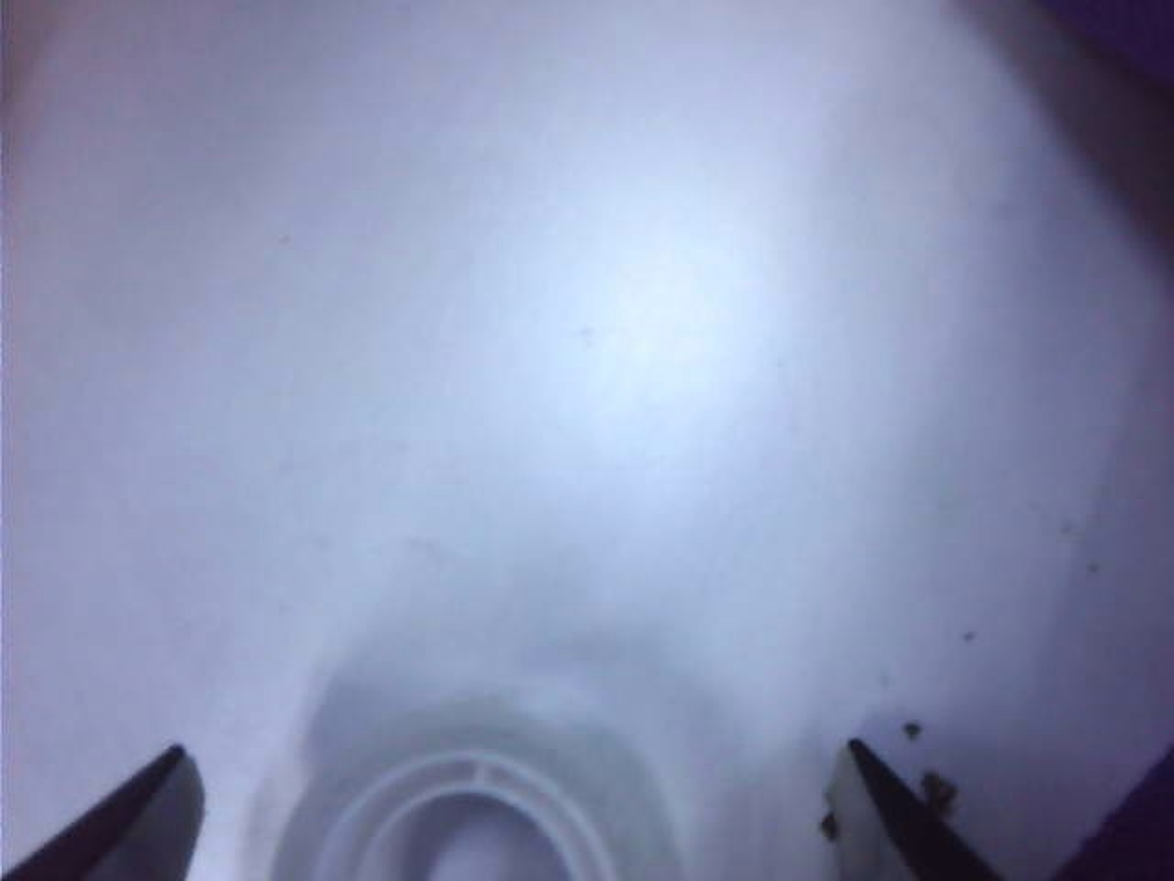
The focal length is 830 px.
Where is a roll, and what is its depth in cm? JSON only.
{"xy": [481, 808], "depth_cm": 10.6}
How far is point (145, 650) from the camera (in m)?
0.12
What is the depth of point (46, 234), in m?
0.13
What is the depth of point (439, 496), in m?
0.11
